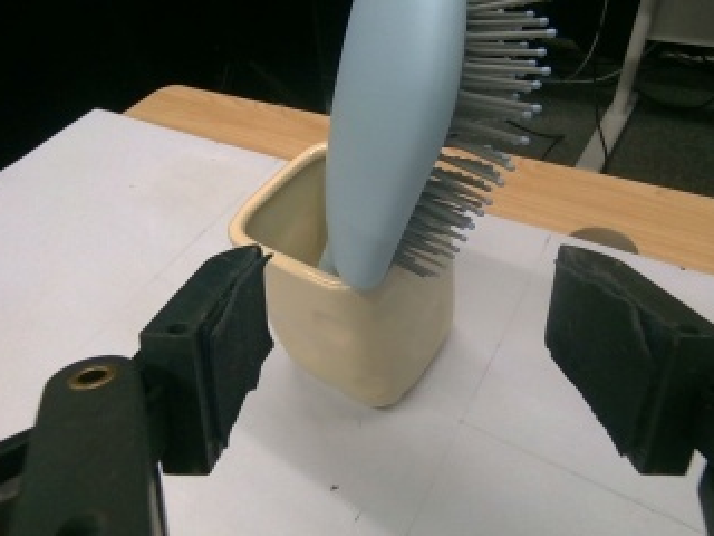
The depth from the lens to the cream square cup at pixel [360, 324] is 7.7 inches.
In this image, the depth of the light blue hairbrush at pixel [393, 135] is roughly 4.6 inches.
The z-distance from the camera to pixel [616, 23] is 55.5 inches.
